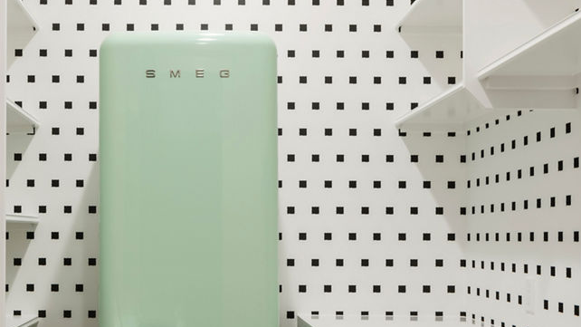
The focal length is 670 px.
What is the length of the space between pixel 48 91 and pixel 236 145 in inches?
37.4

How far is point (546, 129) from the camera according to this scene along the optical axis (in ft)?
6.75

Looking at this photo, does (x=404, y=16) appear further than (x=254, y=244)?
Yes

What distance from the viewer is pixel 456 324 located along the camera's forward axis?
7.96ft

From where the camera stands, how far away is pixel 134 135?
6.78ft

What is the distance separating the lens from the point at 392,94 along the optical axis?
272 cm

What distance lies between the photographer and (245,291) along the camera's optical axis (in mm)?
2051

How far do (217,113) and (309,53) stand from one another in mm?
743

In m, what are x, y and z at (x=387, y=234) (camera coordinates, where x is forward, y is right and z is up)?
(2.67, 0.39, -0.28)

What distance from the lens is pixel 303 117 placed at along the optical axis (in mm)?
2682

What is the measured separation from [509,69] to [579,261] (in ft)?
1.96

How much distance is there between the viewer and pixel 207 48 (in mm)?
2100

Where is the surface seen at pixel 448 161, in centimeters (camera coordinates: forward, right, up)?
(272, 64, 0)

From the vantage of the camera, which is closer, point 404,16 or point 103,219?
point 103,219

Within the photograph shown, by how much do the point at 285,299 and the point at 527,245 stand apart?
0.93 m

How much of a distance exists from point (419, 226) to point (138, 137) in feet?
3.97

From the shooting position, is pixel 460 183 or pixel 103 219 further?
pixel 460 183

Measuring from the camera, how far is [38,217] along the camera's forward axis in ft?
8.30

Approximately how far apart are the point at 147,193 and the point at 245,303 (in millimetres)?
458

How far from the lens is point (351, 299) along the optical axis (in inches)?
103

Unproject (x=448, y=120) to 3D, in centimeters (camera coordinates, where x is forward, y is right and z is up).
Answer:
(251, 59, 16)
